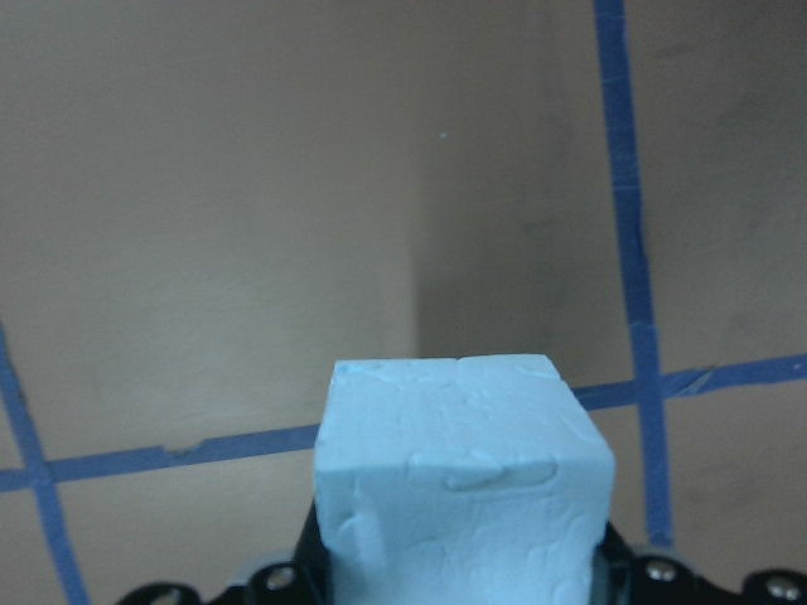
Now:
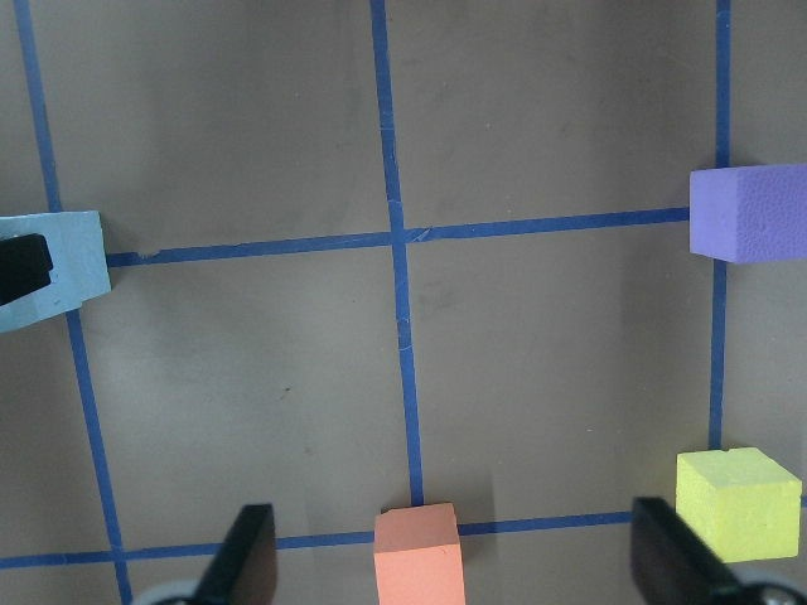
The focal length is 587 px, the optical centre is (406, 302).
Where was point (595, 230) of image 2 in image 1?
out of view
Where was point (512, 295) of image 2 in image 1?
out of view
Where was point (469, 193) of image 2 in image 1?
[790, 298]
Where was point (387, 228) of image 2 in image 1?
[629, 375]
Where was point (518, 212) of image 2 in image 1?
out of view
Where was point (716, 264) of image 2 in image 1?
out of view
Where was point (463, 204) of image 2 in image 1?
[777, 320]
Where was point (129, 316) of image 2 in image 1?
[154, 553]
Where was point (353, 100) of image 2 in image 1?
[559, 134]
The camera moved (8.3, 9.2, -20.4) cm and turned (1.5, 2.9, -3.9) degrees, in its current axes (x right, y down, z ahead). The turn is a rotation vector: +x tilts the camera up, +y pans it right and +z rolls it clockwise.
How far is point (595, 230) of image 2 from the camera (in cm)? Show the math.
In image 1: out of view, so can't triangulate
Depth by eye ≈ 43.1 cm
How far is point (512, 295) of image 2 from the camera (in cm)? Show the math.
In image 1: out of view, so can't triangulate
Depth by eye ≈ 43.9 cm
